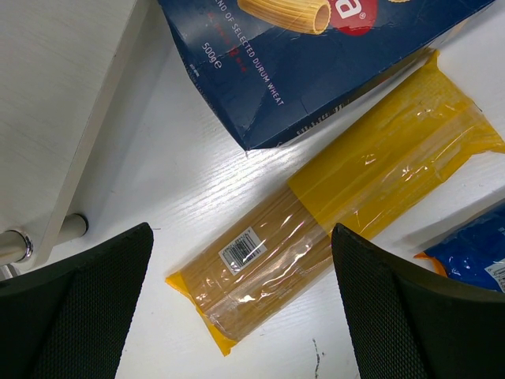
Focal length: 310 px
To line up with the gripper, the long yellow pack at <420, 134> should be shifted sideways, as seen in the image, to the left.
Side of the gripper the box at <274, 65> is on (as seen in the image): right
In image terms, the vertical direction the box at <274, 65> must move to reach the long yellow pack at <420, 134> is down.
